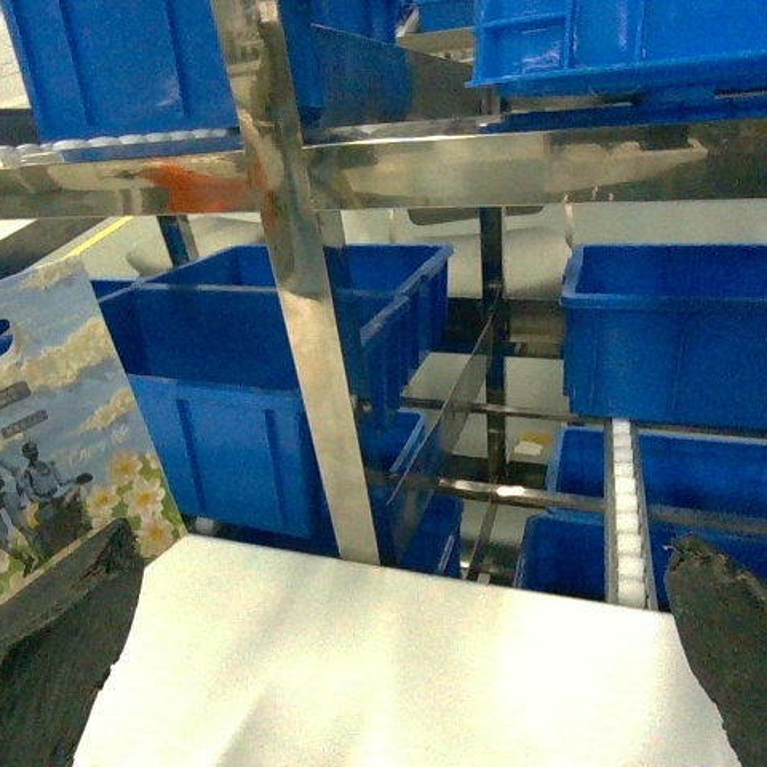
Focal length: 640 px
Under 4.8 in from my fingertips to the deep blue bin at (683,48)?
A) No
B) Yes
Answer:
A) No
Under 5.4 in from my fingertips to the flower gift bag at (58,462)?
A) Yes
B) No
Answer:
B) No
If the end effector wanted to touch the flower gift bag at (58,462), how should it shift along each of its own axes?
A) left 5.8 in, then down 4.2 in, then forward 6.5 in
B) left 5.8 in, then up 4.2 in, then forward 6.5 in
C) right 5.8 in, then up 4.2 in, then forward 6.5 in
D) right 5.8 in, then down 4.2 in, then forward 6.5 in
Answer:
A) left 5.8 in, then down 4.2 in, then forward 6.5 in
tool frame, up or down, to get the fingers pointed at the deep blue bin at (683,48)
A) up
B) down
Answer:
A) up
